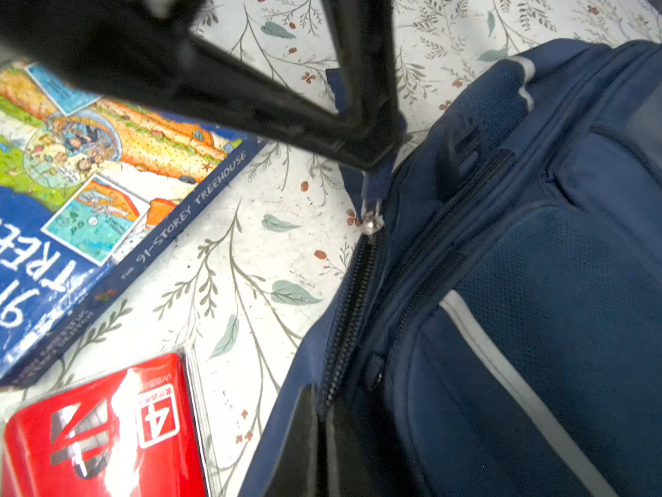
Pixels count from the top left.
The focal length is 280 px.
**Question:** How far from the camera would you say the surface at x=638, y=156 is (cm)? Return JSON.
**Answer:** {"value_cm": 16.1}

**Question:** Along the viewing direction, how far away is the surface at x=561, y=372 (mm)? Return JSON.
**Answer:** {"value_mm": 119}

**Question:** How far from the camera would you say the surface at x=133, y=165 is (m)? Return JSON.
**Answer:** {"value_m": 0.160}

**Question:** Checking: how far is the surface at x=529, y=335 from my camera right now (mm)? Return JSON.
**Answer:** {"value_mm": 121}

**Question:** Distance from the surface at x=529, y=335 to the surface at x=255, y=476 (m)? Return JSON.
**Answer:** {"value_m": 0.134}

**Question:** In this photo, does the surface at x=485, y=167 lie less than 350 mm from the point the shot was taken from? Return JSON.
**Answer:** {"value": true}

